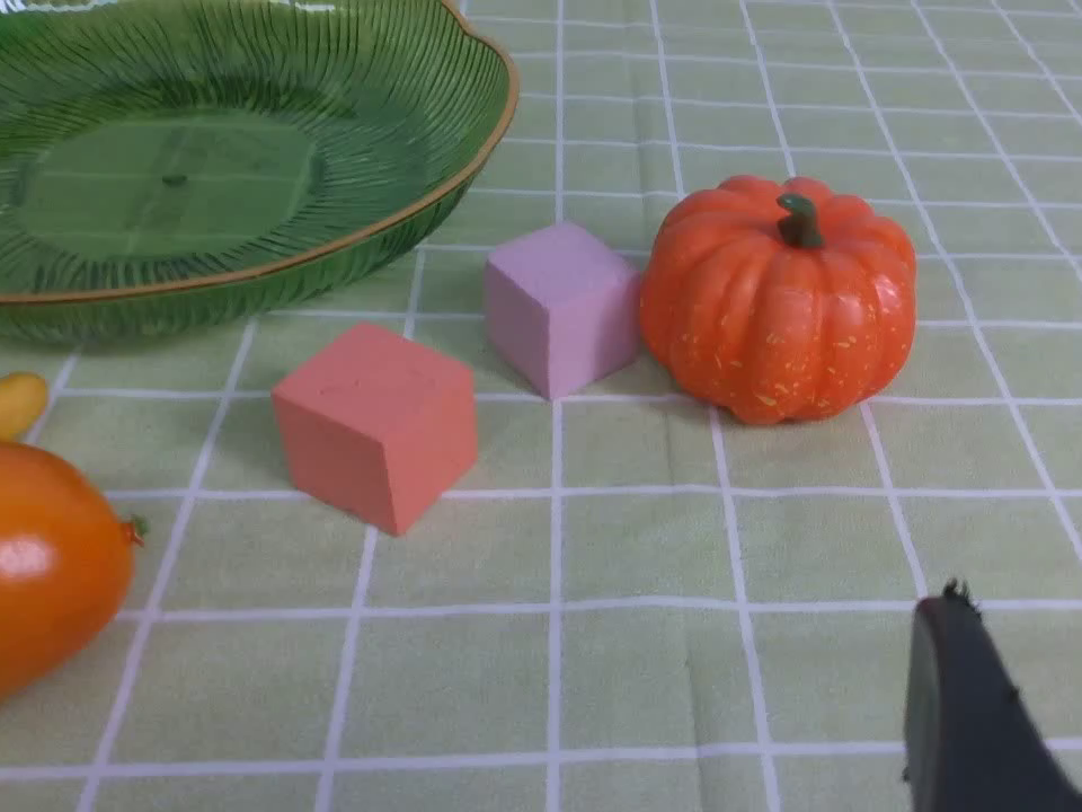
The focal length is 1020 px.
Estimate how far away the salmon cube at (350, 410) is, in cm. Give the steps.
Real size ~ 5.4 cm
Edges: (284, 378), (468, 469)
Size in pixels = sqrt((468 - 284)**2 + (469 - 378)**2) = 205 px
Depth = focal length * real size / size in pixels = 1020 * 5.4 / 205 = 26.9 cm
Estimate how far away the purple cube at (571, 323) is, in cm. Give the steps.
Real size ~ 4.9 cm
Edges: (525, 234), (600, 377)
Size in pixels = sqrt((600 - 525)**2 + (377 - 234)**2) = 161 px
Depth = focal length * real size / size in pixels = 1020 * 4.9 / 161 = 31.0 cm
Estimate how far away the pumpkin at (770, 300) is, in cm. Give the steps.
Real size ~ 8.1 cm
Edges: (638, 300), (916, 300)
Size in pixels = 916 - 638 = 278 px
Depth = focal length * real size / size in pixels = 1020 * 8.1 / 278 = 29.7 cm
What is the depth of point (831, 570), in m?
0.273
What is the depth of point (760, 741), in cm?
23.6
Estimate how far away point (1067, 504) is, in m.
0.297
